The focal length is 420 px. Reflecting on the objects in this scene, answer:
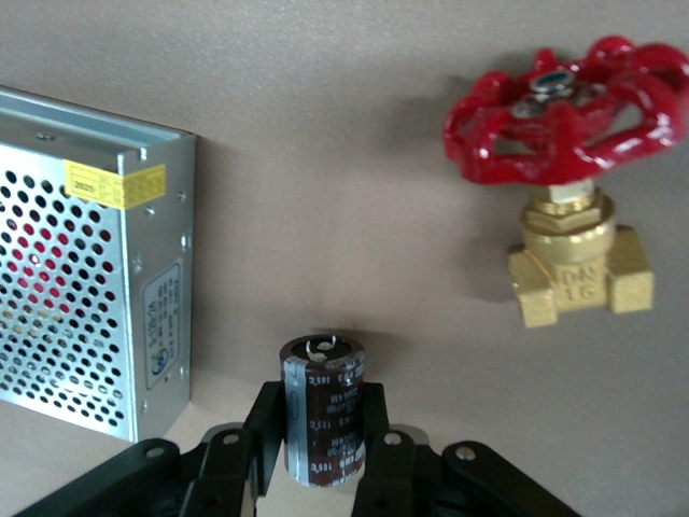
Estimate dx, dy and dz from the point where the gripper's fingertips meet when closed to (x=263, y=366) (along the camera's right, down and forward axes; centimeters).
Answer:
(-2.7, -1.7, 1.8)

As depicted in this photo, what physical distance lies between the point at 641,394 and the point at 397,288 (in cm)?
9.6

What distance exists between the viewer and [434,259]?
145mm

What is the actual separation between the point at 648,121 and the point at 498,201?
0.187ft

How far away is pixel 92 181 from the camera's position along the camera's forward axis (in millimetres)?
116

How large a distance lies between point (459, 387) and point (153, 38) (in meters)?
0.17

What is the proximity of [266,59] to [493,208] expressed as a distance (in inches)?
3.38

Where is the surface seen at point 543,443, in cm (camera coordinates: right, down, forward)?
(7.9, 7.3, 16.8)

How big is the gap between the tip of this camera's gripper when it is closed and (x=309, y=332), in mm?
35

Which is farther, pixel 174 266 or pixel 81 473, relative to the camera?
pixel 81 473

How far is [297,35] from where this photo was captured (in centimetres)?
12.5

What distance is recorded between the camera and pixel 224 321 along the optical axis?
0.18 meters

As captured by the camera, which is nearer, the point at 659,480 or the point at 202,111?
the point at 202,111

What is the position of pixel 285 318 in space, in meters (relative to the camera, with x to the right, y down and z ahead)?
(-0.025, 0.022, 0.169)

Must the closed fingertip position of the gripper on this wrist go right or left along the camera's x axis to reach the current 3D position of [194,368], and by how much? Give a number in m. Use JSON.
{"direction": "left", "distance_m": 0.061}

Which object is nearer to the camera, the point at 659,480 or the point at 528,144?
the point at 528,144

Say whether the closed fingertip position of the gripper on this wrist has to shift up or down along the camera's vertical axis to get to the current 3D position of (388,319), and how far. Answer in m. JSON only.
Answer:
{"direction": "up", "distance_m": 0.041}

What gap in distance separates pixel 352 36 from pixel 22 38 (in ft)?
0.38

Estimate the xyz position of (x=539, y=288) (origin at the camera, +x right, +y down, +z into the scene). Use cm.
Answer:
(5.4, 0.7, 11.7)

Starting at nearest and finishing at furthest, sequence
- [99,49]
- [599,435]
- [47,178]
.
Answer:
1. [47,178]
2. [99,49]
3. [599,435]

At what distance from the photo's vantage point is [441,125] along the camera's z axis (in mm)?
127

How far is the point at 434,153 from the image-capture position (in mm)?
131

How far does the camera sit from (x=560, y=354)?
5.91 inches

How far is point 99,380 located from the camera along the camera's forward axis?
151 mm

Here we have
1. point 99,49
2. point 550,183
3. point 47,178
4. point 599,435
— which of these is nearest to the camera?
point 550,183

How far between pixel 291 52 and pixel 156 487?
0.416 feet

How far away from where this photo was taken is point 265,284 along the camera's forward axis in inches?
6.47
